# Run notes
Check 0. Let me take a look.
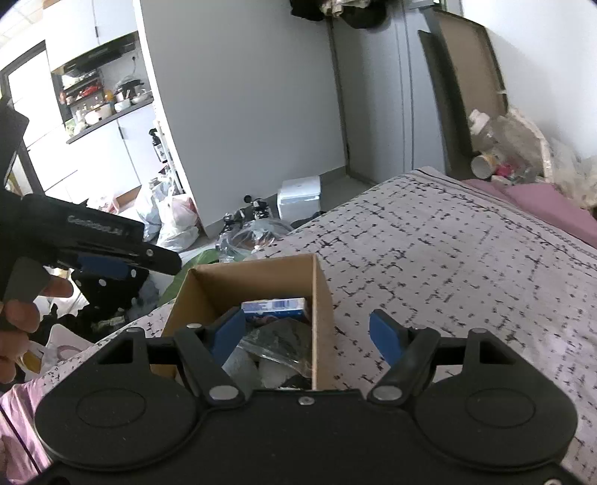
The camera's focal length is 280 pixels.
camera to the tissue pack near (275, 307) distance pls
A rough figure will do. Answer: Around 30 centimeters.
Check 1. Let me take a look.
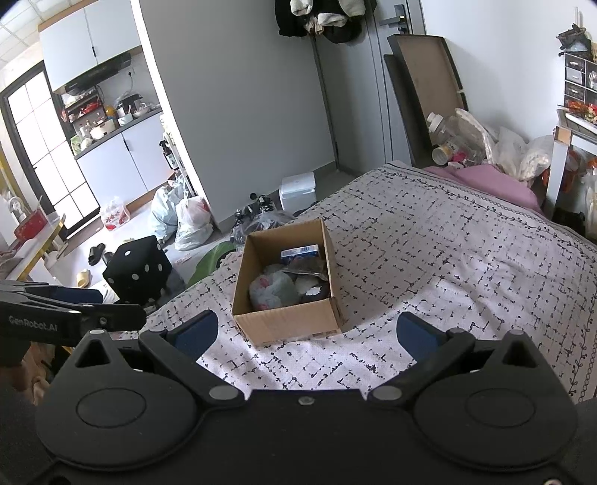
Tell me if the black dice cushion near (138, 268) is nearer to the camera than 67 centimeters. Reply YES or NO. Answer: NO.
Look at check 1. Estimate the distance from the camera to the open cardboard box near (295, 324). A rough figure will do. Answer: Around 40 centimeters.
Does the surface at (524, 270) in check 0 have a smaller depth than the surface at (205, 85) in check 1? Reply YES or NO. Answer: YES.
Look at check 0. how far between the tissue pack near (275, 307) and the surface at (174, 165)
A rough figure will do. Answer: Around 135 centimeters.
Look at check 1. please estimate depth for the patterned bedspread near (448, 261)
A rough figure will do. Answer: Around 49 centimeters.
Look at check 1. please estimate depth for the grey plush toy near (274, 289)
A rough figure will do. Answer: Around 45 centimeters.
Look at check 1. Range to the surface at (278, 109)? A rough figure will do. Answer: Around 148 centimeters.
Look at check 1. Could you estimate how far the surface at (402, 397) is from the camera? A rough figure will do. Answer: Around 5 centimeters.
